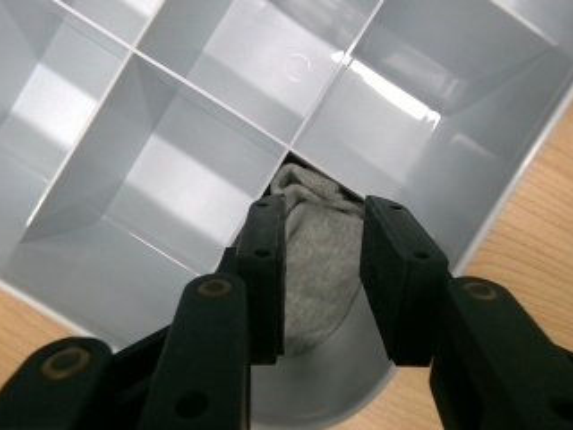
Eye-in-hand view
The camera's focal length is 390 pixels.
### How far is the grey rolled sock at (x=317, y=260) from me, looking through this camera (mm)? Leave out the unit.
152

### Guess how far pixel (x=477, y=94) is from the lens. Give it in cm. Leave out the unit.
16.9

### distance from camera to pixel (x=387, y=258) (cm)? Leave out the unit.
8.3

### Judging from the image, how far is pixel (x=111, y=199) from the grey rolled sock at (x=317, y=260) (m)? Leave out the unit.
0.104

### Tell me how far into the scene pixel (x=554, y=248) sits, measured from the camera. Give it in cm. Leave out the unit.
19.3

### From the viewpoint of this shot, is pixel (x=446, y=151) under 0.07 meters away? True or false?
false

